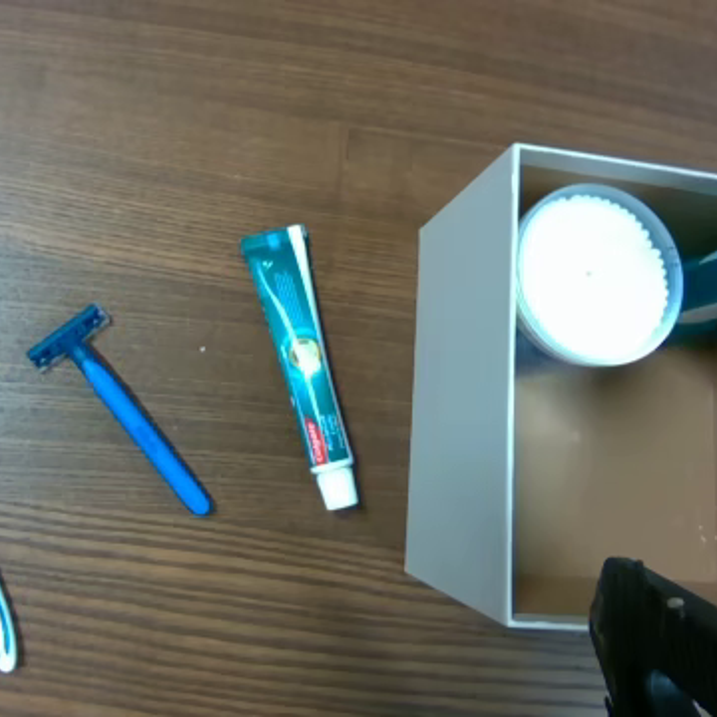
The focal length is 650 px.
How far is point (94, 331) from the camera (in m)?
0.319
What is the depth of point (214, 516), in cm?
31.7
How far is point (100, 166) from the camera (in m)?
0.333
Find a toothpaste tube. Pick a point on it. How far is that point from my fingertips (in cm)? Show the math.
Where the fingertips would meet: at (278, 589), depth ≈ 9.5 cm
Toothpaste tube: at (273, 249), depth ≈ 33.1 cm
Ahead = object depth - fingertip depth = 33.1 - 9.5 = 23.6 cm
Right of the fingertips ≈ -0.5 cm
Down from the fingertips ≈ -9.0 cm
Distance = √(ahead² + right² + down²) = √(23.6² + (-0.5)² + (-9.0)²) = 25.3 cm
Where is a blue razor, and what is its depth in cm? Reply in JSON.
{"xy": [66, 341], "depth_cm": 30.5}
